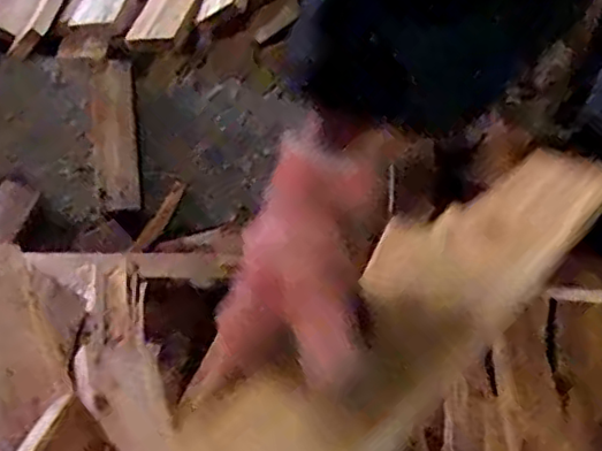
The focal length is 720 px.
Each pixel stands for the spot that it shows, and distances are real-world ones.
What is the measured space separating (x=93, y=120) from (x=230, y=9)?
376 mm

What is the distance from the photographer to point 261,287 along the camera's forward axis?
0.33 meters

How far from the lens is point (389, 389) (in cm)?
29.3

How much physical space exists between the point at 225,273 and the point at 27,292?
11.46 inches

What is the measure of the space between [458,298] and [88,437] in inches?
9.09

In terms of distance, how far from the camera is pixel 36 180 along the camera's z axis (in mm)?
980

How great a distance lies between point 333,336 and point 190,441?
0.07 metres

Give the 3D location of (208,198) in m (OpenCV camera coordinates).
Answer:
(-0.131, -0.038, 1.008)

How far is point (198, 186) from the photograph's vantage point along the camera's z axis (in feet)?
3.29

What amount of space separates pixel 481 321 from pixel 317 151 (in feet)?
0.41

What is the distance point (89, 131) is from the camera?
3.435 feet

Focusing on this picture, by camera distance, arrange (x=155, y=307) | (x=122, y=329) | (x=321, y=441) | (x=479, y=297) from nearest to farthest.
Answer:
(x=321, y=441), (x=479, y=297), (x=122, y=329), (x=155, y=307)

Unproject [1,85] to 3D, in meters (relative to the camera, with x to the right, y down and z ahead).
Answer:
(-0.472, -0.220, 1.103)

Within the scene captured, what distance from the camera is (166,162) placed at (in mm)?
1008

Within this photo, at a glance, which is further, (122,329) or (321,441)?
(122,329)

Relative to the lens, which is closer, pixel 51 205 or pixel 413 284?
pixel 413 284

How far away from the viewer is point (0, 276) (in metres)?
0.56

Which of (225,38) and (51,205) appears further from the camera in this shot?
(51,205)

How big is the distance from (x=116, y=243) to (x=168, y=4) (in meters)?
0.30

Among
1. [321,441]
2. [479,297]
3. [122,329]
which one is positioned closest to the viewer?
[321,441]

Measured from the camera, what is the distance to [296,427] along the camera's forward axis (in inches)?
11.16

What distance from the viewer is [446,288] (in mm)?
382

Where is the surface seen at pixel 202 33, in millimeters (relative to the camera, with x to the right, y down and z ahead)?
(-110, -210, 787)
